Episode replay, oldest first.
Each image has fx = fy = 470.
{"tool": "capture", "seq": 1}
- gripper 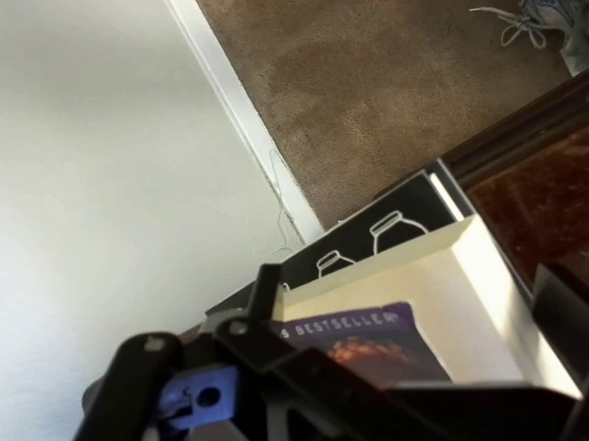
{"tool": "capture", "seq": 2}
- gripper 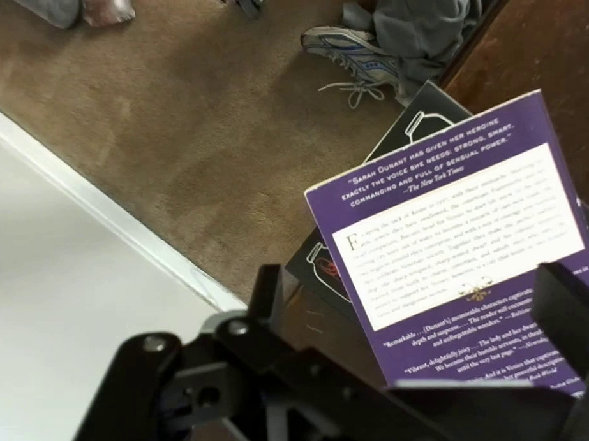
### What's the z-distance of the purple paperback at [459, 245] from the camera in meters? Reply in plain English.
The purple paperback at [459, 245] lies at roughly 0.280 m from the camera.

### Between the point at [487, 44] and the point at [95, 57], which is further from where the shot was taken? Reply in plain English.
Comparing the point at [487, 44] and the point at [95, 57], the more distant object is the point at [95, 57].

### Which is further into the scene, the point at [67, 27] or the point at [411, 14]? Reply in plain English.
Of the point at [67, 27] and the point at [411, 14], the more distant from the viewpoint is the point at [67, 27].

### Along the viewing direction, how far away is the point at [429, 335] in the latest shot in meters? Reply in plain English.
The camera sees the point at [429, 335] in the latest shot at a depth of 0.294 m.

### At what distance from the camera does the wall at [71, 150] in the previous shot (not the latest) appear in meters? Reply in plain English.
In camera coordinates, the wall at [71, 150] in the previous shot (not the latest) has a depth of 0.810 m.

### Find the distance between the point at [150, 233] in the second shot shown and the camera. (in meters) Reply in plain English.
The point at [150, 233] in the second shot shown appears at a camera distance of 1.262 m.

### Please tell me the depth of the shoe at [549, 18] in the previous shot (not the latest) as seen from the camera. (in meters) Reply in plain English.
The distance between the lens and the shoe at [549, 18] in the previous shot (not the latest) is 0.760 m.

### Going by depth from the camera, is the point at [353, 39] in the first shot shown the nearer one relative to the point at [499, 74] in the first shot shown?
nope

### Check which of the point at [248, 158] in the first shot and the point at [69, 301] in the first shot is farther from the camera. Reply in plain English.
Of the two, the point at [248, 158] in the first shot and the point at [69, 301] in the first shot, the farther is the point at [248, 158] in the first shot.

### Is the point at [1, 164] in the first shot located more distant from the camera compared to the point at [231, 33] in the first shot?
nope

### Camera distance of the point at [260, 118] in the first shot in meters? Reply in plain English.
The point at [260, 118] in the first shot appears at a camera distance of 1.214 m.

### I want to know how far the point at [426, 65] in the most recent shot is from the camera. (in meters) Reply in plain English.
The distance from the camera to the point at [426, 65] in the most recent shot is 0.931 m.

